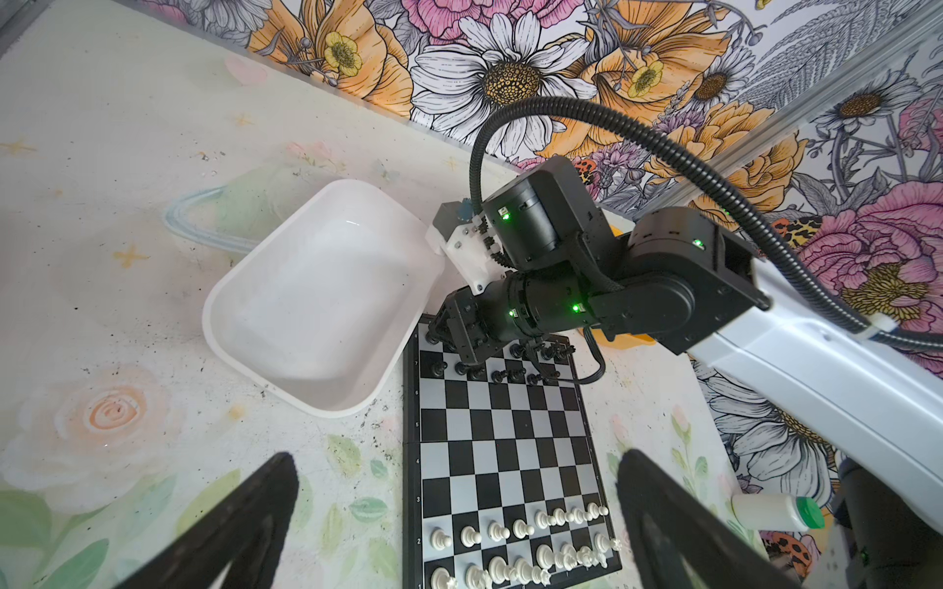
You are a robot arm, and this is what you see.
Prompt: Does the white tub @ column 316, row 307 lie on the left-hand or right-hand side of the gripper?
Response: With the gripper as reference, the white tub @ column 316, row 307 sits to the left.

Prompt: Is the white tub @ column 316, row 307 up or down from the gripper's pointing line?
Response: In gripper coordinates, pointing straight at the white tub @ column 316, row 307 requires the gripper to move down.

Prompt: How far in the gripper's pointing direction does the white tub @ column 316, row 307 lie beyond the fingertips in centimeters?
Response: The forward distance from the fingertips along the gripper's pointing direction to the white tub @ column 316, row 307 is 26.5 centimetres.

